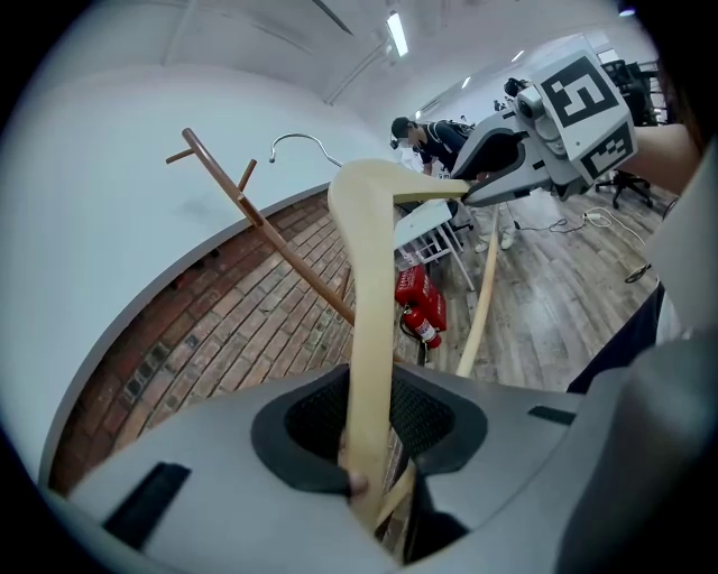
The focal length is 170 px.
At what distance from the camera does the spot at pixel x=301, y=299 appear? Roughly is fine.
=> about 72 centimetres
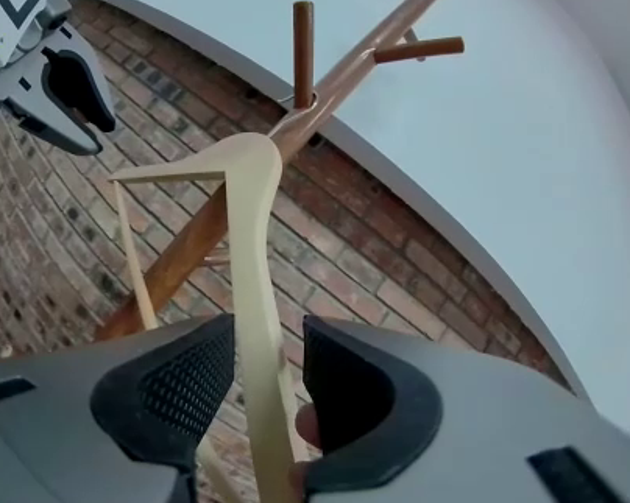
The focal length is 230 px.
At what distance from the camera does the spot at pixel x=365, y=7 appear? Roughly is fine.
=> about 35 centimetres
